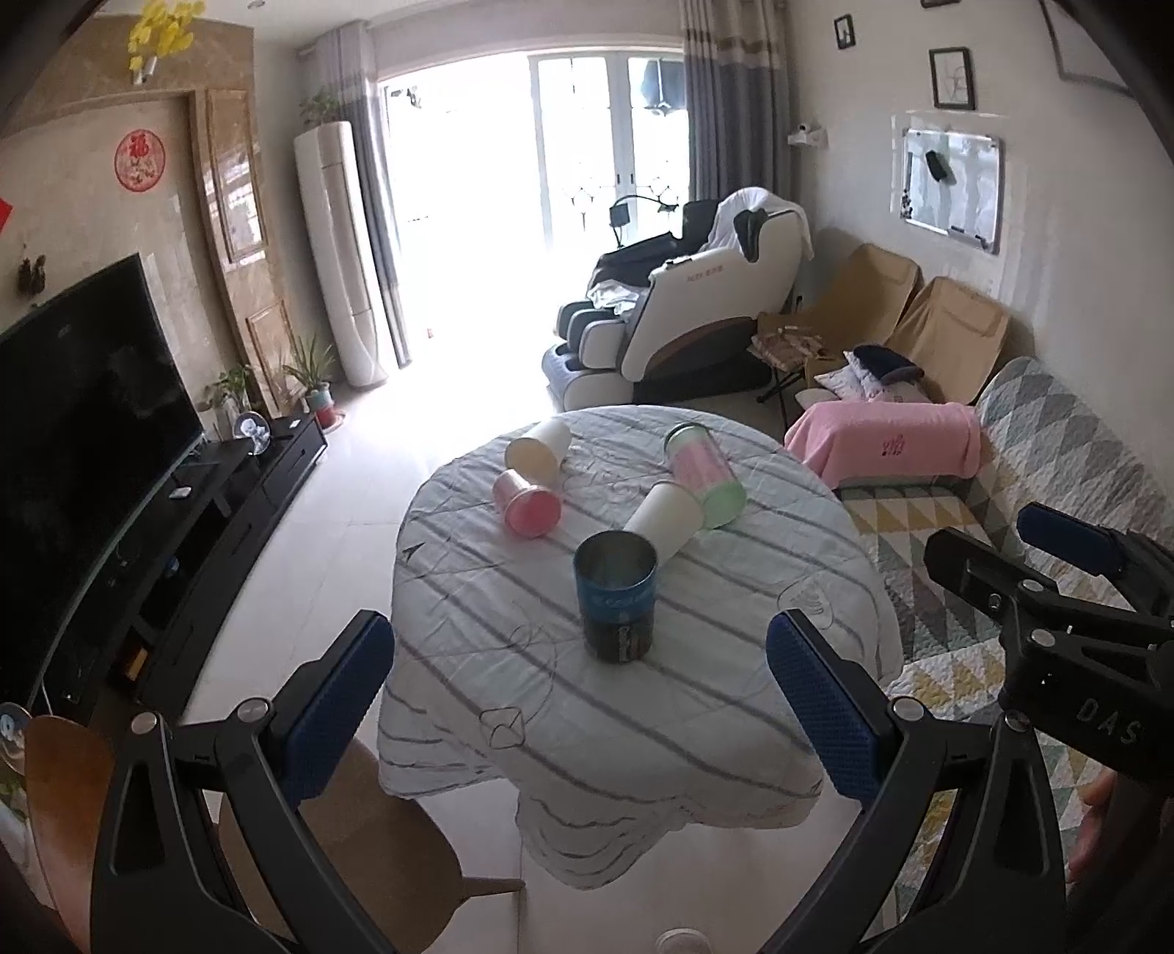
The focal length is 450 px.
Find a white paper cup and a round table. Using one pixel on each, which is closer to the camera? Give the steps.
White paper cup: at (663, 516), depth ~ 45.1 cm
Round table: at (514, 661), depth ~ 38.8 cm
Depths: 38.8 < 45.1
Answer: round table
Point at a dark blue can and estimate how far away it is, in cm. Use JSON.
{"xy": [615, 596], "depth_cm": 32.6}
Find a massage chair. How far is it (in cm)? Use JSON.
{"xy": [689, 309], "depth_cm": 183.1}
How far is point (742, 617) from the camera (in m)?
0.41
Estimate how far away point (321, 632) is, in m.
1.22
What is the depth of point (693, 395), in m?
2.18
